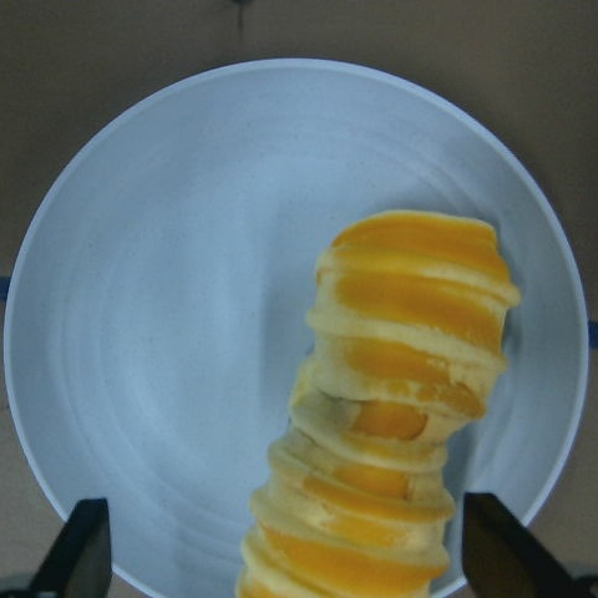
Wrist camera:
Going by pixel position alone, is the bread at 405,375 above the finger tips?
yes
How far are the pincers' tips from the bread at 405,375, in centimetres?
about 5.2 centimetres
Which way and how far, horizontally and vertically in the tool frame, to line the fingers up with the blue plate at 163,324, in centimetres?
left 4.2 centimetres, then up 4.2 centimetres
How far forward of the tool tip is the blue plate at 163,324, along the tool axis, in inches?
about 2.7 inches
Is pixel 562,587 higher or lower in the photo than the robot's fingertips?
lower
